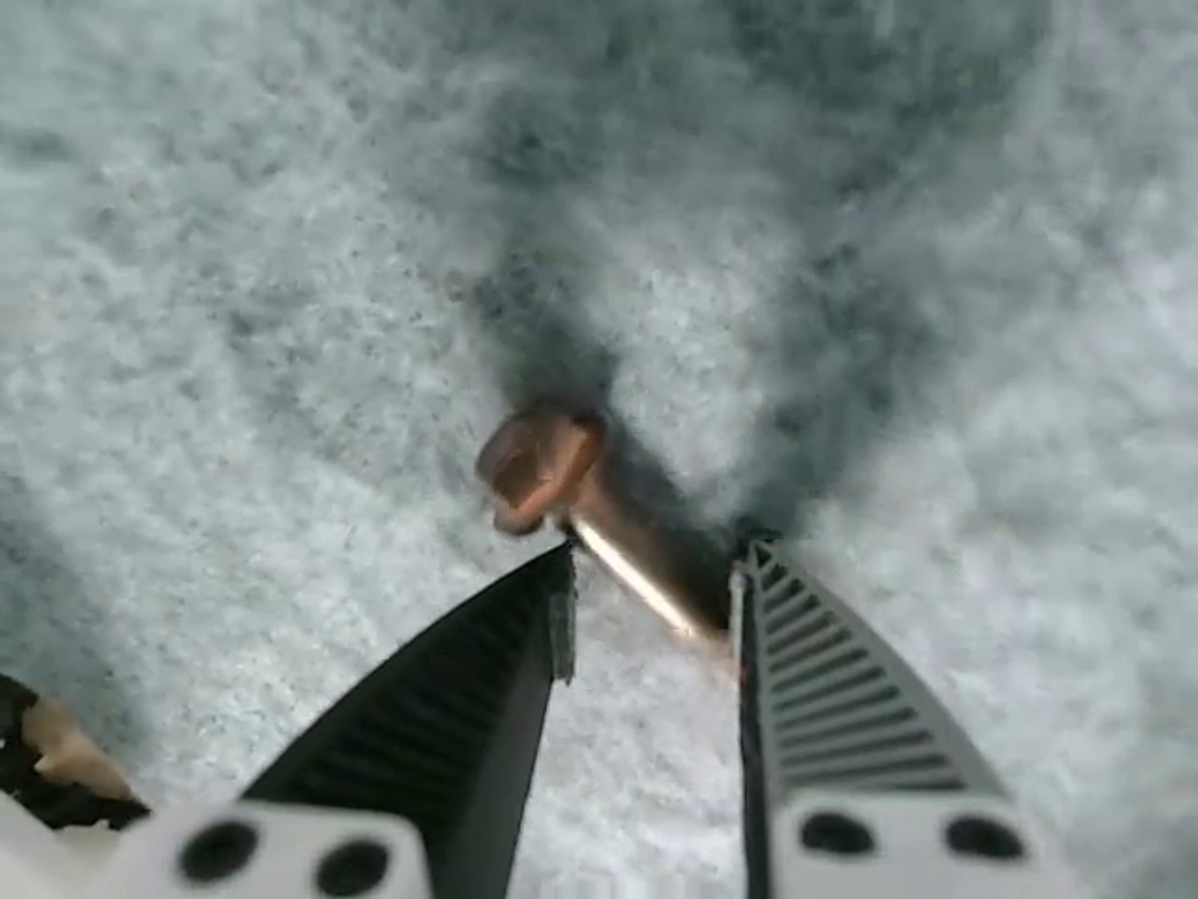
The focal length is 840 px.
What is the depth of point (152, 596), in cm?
15.2
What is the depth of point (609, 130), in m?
0.10
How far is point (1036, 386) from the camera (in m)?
0.10
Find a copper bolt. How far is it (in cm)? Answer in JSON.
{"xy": [543, 467], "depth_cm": 11.3}
